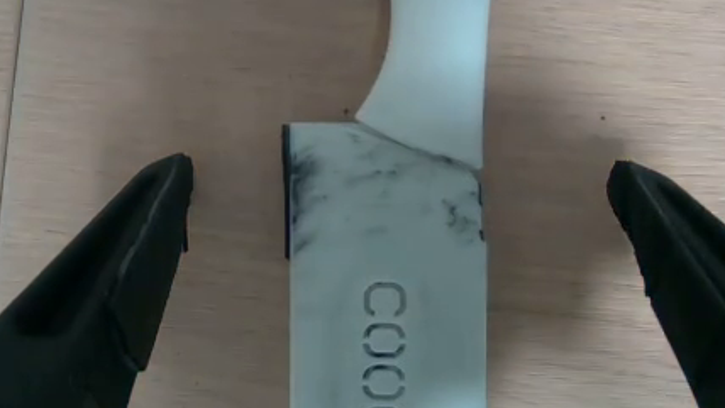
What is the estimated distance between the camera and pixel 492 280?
0.152 metres

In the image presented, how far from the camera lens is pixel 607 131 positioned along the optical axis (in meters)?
0.157

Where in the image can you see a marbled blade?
(392,307)

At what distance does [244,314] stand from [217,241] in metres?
0.021

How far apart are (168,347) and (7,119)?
78mm

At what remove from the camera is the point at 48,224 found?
0.490 feet

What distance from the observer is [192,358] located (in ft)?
0.487

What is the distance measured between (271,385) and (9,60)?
116 mm

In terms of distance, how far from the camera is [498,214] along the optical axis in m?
0.152

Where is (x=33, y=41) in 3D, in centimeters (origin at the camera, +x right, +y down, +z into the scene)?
(-9.2, -4.5, 15.2)

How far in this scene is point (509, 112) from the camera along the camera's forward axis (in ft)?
0.509

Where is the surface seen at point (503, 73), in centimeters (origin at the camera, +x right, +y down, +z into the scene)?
(4.0, -3.7, 15.5)

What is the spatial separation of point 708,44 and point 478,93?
0.074 meters

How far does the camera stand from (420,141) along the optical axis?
134 mm

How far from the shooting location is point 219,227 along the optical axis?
0.495 ft
